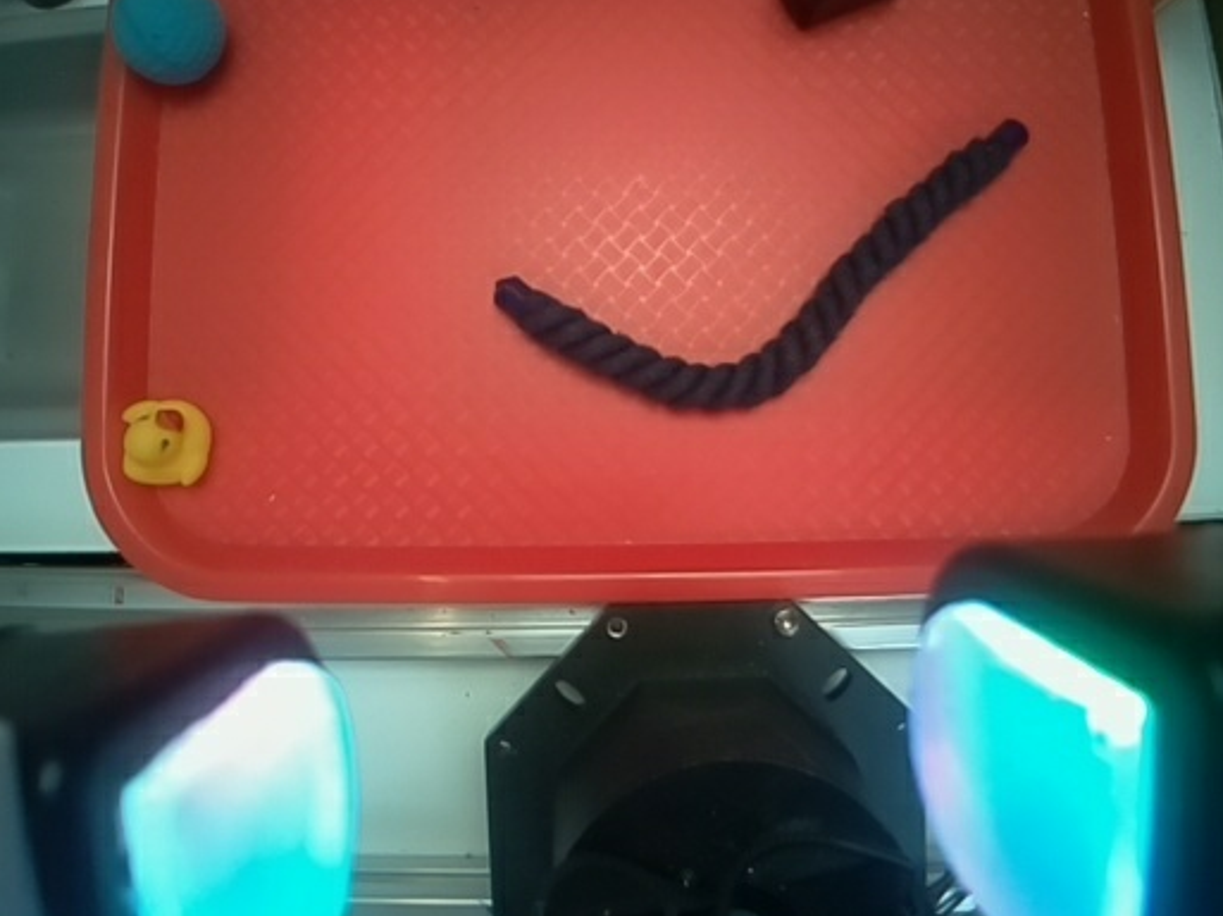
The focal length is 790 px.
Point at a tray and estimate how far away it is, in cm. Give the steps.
Position in the image: (630, 516)
Opposite edges: (93, 214), (1171, 202)
Size in pixels = sqrt((1171 - 93)^2 + (214 - 202)^2) = 1078 px
Real size: about 40.7 cm
Distance = focal length * real size / size in pixels = 790 * 40.7 / 1078 = 29.8 cm
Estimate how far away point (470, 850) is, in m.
0.28
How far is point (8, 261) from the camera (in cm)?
29.3
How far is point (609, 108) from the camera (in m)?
0.30
